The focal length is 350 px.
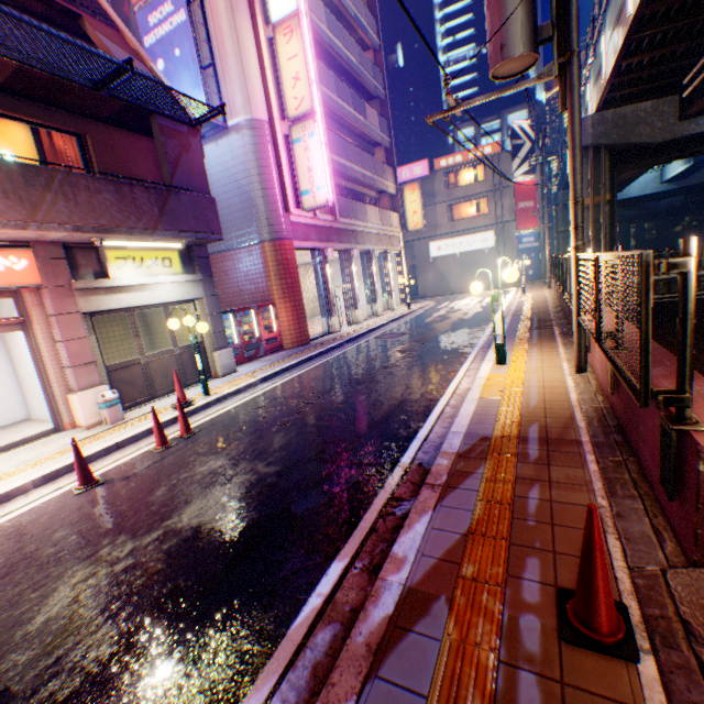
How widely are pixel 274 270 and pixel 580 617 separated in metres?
14.2

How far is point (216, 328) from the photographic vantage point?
11367 mm

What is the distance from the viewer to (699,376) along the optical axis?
333 centimetres

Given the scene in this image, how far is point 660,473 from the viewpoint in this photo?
107 inches

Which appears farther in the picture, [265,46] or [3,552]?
[265,46]

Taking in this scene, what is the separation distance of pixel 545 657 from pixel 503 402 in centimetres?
427

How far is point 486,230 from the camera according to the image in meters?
33.6

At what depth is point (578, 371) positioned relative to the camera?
675 cm

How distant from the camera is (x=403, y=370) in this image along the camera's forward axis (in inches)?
388

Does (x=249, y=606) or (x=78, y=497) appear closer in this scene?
(x=249, y=606)

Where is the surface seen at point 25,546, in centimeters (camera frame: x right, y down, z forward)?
(-404, 241, 436)

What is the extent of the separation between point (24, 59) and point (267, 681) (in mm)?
10532

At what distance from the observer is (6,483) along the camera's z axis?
5.79 metres

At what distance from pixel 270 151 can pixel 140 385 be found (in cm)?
1031

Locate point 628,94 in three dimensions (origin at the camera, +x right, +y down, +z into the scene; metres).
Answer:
(14.05, -13.10, 17.88)

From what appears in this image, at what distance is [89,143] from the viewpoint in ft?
28.8

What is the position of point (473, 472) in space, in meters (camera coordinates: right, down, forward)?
(1.42, 1.41, 4.12)

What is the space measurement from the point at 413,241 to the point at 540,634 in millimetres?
37250

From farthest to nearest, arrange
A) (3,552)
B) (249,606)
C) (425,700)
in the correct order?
(3,552) → (249,606) → (425,700)

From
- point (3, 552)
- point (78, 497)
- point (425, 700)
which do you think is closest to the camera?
point (425, 700)

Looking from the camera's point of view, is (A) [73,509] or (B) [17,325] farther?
(B) [17,325]

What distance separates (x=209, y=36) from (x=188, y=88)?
2157 millimetres

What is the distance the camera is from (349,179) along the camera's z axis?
22.0 meters
